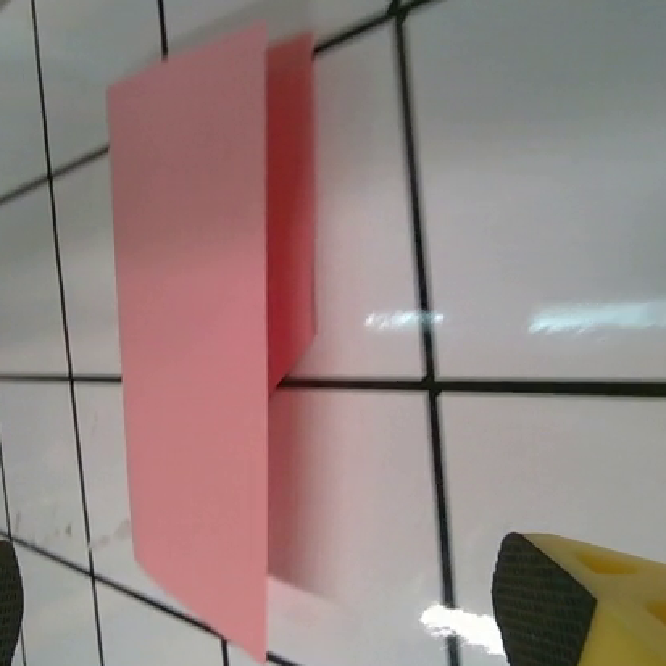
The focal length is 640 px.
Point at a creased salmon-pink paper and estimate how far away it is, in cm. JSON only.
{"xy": [213, 131], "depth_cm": 21.1}
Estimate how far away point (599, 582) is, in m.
0.072
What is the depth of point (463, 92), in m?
0.157
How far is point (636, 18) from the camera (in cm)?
12.9
